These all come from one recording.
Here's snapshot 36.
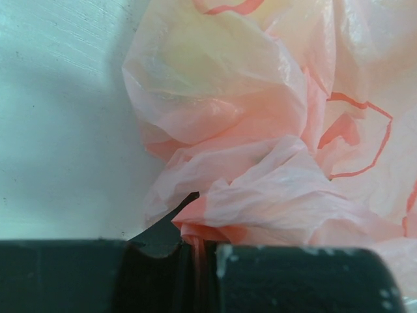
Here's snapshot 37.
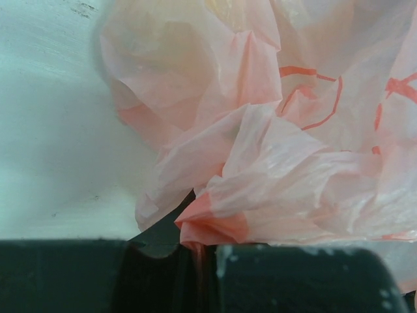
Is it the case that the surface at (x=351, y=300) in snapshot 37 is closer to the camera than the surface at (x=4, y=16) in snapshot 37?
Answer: yes
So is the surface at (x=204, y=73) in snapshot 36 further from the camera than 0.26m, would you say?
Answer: no
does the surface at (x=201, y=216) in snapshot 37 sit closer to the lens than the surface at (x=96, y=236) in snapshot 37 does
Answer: yes
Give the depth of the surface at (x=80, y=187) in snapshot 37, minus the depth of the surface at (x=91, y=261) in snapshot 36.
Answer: 0.139m
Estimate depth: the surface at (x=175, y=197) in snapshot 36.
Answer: 0.130m
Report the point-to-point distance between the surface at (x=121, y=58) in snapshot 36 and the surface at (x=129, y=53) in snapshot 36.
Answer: 0.003m
